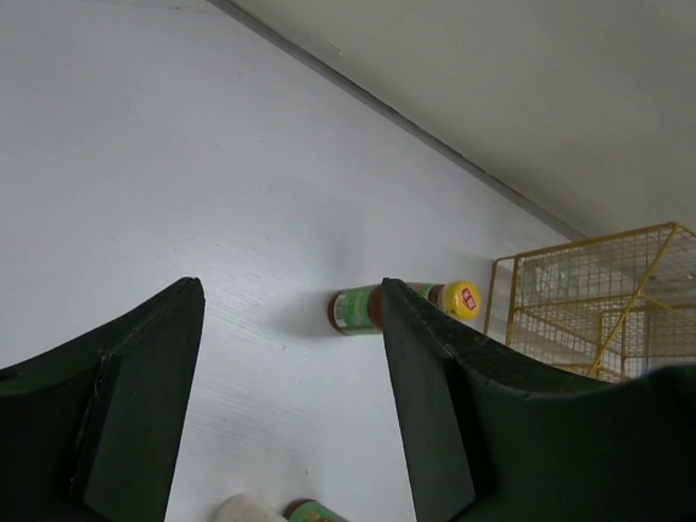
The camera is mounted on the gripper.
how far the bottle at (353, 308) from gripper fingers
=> Around 35.2 centimeters to the bottle at (353, 308).
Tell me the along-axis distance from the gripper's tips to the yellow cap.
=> Estimated 12.2 centimeters.
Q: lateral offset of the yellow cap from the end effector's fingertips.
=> Something like 12.7 centimeters to the right.
